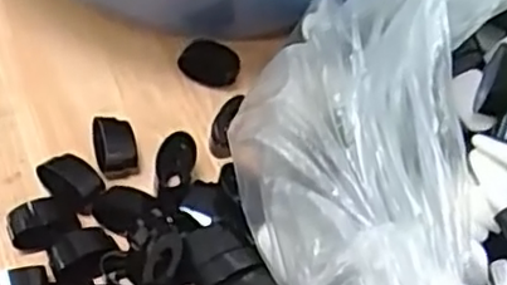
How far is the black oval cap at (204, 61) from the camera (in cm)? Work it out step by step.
Edges: (177, 64), (240, 64)
Physical size ≈ 3.6 cm
Size in pixels = 240 − 177 = 63 px
Focal length ≈ 770 px
Depth = focal length × physical size / size in pixels = 770 × 3.6 / 63 = 44.0 cm
